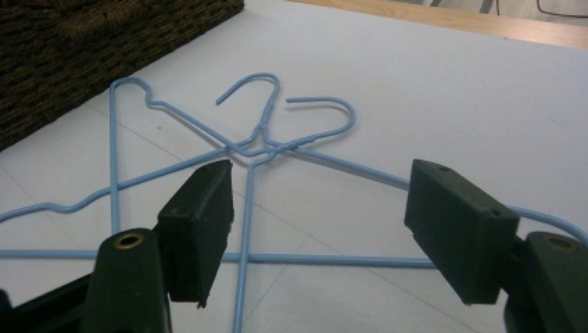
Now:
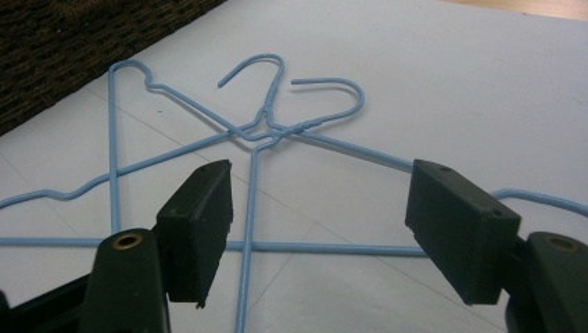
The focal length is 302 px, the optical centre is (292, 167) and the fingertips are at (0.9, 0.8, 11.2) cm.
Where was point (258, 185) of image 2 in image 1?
[254, 199]
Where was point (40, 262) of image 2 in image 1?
[41, 274]
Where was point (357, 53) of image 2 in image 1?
[348, 73]
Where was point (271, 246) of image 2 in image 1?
[266, 257]
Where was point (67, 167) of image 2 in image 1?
[68, 180]
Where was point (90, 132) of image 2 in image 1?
[92, 147]
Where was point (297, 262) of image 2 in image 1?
[291, 273]
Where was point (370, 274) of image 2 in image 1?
[361, 284]
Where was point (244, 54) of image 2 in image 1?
[241, 73]
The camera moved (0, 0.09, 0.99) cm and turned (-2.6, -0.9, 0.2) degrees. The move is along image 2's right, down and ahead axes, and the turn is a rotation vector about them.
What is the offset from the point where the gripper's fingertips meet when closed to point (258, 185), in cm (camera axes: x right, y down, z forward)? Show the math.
Same point in image 1: (254, 199)
Lens distortion: small
With the camera's turn undone = (254, 199) rotated by (2.6, 0.9, -0.2) degrees = (259, 185)
Shift in x = 259 - 258 = 1 px, too small to triangulate
Depth by eye ~ 20.3 cm
Right of the camera = (x - centre x) * depth / focal length = (258 - 292) * 20.3 / 302 = -2.3 cm
Down from the camera = (y - centre y) * depth / focal length = (185 - 167) * 20.3 / 302 = 1.2 cm
Offset = (right, down, depth) - fingertips = (-2.3, 1.2, 20.3) - (0.9, 0.8, 11.2) = (-3.2, 0.4, 9.1) cm
If I closed now, would that point be between the fingertips? no
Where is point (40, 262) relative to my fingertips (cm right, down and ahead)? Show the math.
Same point in image 1: (41, 274)
Lens distortion: small
With the camera's turn undone = (41, 274) rotated by (2.6, 0.9, -0.2) degrees = (53, 258)
Shift in x = 53 - 40 = 13 px
Pixels from centre = 53 - 292 = -239 px
Depth = (focal length * move right - pixels from centre * move ahead) / shift = (302 * 0 - (-239) * 0.99) / 13 = (0 - (-236.61)) / 13 = 236.61 / 13 = 18.2 cm
Right of the camera = (x - centre x) * depth / focal length = (40 - 292) * 18.2 / 302 = -15.2 cm
Down from the camera = (y - centre y) * depth / focal length = (262 - 167) * 18.2 / 302 = 5.7 cm
Offset = (right, down, depth) - fingertips = (-15.2, 5.7, 18.2) - (0.9, 0.8, 11.2) = (-16.1, 4.9, 7.0) cm
If I closed now, would that point be between the fingertips? no
